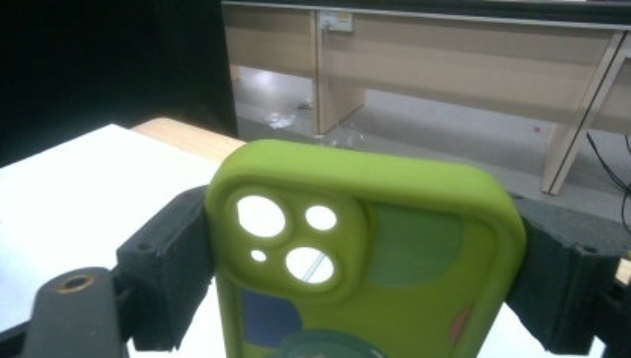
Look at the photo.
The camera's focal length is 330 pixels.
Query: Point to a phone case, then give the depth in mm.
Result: (373, 248), 80 mm
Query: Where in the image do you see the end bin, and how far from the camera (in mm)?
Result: I'd need a view that shows the end bin, and this one doesn't.
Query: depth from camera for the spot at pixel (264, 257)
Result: 86 mm
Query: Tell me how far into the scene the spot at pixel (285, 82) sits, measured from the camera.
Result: 2688 mm
